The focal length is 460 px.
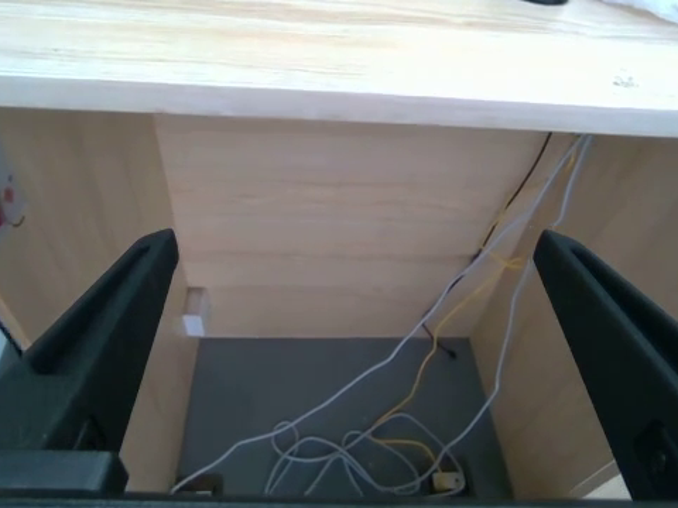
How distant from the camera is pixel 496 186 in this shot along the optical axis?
0.924m

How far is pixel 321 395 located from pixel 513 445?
45.4 cm

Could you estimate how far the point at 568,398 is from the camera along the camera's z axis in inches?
34.68

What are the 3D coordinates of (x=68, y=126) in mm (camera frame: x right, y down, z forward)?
(-279, -132, 473)

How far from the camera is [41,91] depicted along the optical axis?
248 mm

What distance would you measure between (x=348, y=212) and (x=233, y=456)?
0.598 meters

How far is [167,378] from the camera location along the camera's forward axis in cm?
90.2

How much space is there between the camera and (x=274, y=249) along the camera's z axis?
0.999m

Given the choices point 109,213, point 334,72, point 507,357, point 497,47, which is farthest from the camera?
point 507,357

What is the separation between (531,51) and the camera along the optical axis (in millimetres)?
298

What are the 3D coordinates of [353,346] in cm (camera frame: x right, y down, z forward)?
(3.6, 24.2, 121.6)

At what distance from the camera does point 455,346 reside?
1256 mm

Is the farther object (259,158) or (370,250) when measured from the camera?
(370,250)

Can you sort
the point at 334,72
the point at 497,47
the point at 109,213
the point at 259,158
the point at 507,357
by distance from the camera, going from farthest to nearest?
the point at 507,357
the point at 259,158
the point at 109,213
the point at 497,47
the point at 334,72

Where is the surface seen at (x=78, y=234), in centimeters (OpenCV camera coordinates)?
(-28.5, -2.1, 49.9)

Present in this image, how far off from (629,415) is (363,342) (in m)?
1.151

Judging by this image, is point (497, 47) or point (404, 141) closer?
point (497, 47)

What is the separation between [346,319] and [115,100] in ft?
3.250

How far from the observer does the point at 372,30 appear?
294mm

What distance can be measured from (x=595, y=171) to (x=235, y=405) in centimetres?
89.0

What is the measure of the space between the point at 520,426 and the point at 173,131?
3.078 feet

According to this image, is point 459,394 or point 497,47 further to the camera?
point 459,394

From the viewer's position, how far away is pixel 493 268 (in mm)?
1090
